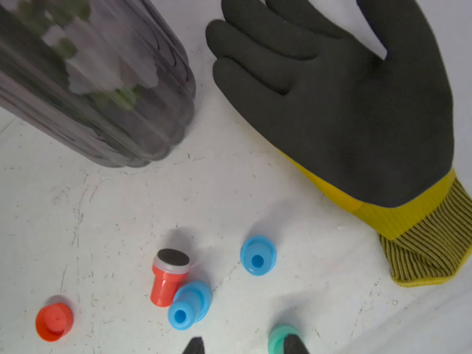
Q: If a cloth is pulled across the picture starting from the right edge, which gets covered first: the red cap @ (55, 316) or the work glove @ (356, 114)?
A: the work glove
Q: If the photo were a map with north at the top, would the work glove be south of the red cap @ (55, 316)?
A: no
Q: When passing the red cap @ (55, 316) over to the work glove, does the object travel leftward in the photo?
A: no
